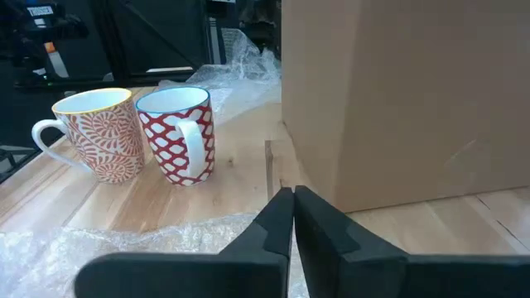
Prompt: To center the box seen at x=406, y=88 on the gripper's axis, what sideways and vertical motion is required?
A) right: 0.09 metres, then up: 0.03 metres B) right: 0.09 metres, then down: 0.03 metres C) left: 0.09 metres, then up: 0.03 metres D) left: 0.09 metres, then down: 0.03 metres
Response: A) right: 0.09 metres, then up: 0.03 metres

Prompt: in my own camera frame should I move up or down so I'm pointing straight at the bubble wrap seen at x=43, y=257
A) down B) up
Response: A) down

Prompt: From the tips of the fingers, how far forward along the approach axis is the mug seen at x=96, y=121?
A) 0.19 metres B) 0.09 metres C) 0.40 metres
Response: A) 0.19 metres

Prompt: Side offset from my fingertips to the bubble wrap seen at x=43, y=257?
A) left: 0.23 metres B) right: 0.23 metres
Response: A) left: 0.23 metres

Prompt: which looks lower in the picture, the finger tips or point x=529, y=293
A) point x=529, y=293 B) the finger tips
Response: A) point x=529, y=293

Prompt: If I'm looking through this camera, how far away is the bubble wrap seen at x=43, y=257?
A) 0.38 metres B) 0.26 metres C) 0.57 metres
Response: B) 0.26 metres

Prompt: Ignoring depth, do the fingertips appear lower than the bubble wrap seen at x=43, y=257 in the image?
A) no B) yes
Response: A) no

